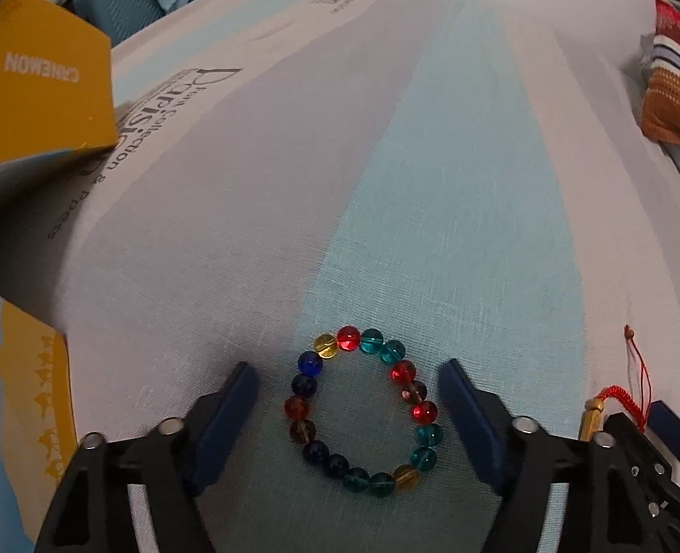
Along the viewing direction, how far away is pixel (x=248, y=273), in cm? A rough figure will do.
approximately 14 centimeters
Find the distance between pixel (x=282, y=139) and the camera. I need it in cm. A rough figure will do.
approximately 19 centimeters
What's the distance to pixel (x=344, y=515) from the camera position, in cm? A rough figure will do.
approximately 9 centimeters
